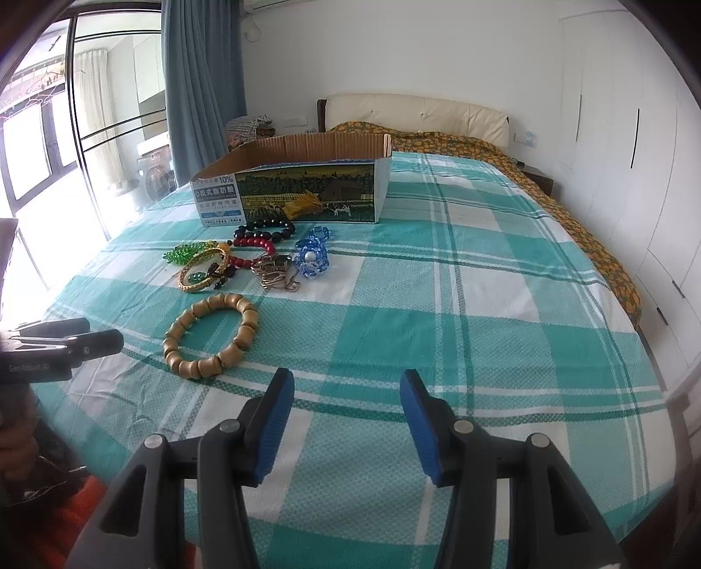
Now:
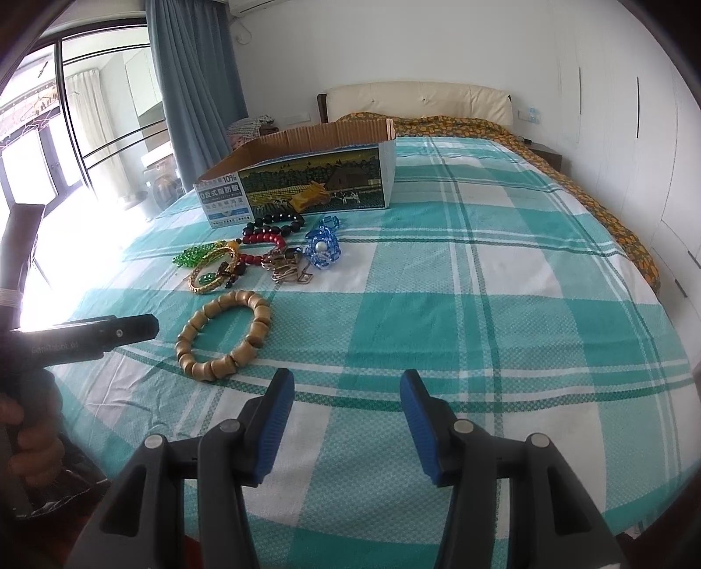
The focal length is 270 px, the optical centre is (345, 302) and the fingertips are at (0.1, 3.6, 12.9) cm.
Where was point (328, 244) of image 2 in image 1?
[317, 254]
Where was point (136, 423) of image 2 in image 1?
[120, 416]
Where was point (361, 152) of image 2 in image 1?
[357, 167]
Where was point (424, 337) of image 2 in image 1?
[404, 352]
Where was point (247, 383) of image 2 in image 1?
[233, 384]
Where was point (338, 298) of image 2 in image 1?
[323, 309]
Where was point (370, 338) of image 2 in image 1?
[353, 350]
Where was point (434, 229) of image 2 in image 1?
[420, 248]
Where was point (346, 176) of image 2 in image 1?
[340, 188]
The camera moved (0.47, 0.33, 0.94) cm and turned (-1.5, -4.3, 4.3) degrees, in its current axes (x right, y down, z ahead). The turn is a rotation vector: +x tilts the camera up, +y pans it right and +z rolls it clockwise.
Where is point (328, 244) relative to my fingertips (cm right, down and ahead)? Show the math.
Same point in image 1: (317, 254)
Lens distortion: small
With the camera's turn undone = (317, 254) rotated by (1.5, 4.3, -4.3) degrees = (333, 248)
Parallax in x = 333 - 328 = 5 px, too small to triangulate
Depth by eye ≈ 26.6 cm
Right of the camera ≈ -1.8 cm
Down from the camera ≈ -5.9 cm
Offset = (right, down, depth) - fingertips = (-1.8, -5.9, 26.6) - (0.1, 3.6, 12.9) = (-1.9, -9.5, 13.7) cm
Between the fingers? no
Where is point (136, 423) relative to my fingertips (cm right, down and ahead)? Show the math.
Same point in image 1: (120, 416)
Lens distortion: too large to triangulate
Depth by eye ≈ 14.8 cm
Right of the camera ≈ -16.4 cm
Down from the camera ≈ 9.5 cm
Offset = (right, down, depth) - fingertips = (-16.4, 9.5, 14.8) - (0.1, 3.6, 12.9) = (-16.5, 5.9, 1.9) cm
Between the fingers? no
